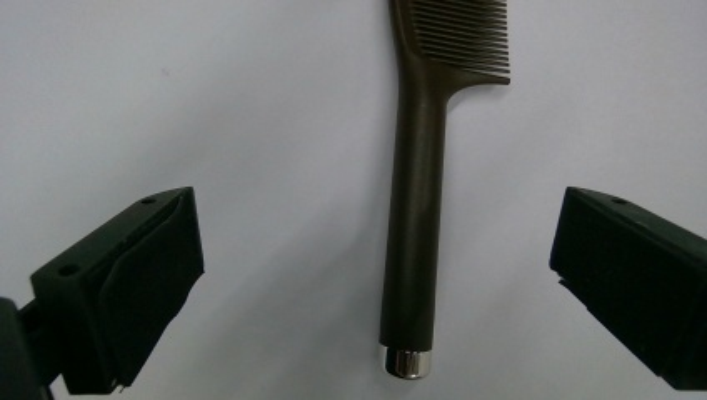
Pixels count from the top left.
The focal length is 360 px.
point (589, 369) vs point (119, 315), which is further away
point (589, 369)

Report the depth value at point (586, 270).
83 mm

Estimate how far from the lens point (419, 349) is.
123 mm

